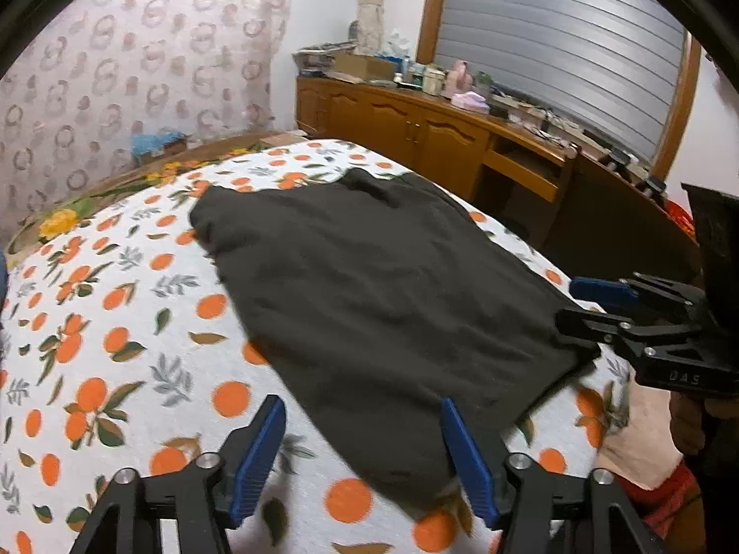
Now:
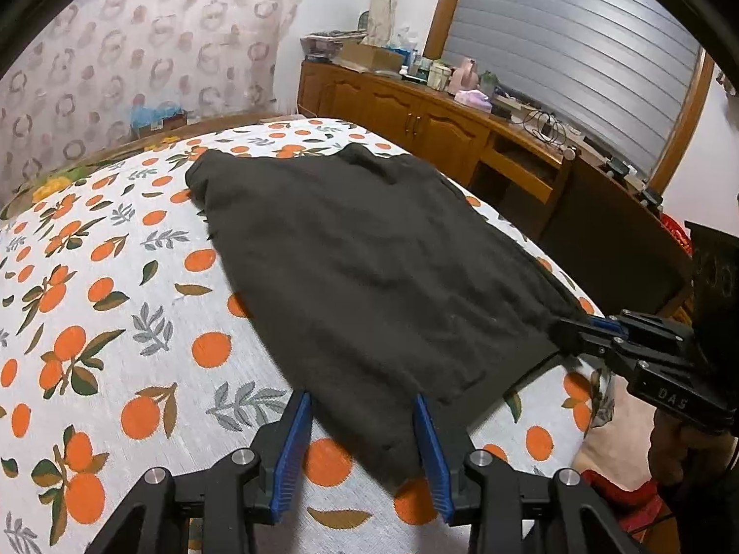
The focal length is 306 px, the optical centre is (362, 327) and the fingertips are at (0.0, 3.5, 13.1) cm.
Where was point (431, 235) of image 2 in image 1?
[438, 261]
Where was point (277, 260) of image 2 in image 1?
[288, 303]
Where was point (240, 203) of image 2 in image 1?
[246, 245]
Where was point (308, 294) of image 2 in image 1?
[322, 340]
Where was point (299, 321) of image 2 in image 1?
[314, 364]
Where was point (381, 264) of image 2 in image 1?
[391, 300]
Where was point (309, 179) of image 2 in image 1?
[313, 213]
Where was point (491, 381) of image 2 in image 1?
[506, 405]
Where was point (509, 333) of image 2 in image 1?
[522, 356]
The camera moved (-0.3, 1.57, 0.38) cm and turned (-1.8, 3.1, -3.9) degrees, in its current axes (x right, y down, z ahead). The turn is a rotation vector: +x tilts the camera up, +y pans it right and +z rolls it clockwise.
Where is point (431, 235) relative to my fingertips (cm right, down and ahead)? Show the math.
Match in image 1: (438, 261)
Lens distortion: too large to triangulate
Estimated depth ≈ 19.8 cm
Right of the camera ≈ 4.7 cm
Down from the camera ≈ -6.3 cm
From the fingertips = (right, down, depth) − fingertips = (4.7, -6.3, 19.8) − (0.0, 3.5, 13.1) = (4.7, -9.8, 6.7) cm
Between the fingers? no
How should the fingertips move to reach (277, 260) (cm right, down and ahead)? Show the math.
Match in image 1: (288, 303)
Lens distortion: too large to triangulate
Estimated depth ≈ 15.6 cm
Right of the camera ≈ -4.5 cm
Down from the camera ≈ -3.5 cm
From the fingertips = (right, down, depth) − fingertips = (-4.5, -3.5, 15.6) − (0.0, 3.5, 13.1) = (-4.5, -7.0, 2.5) cm
Between the fingers? no
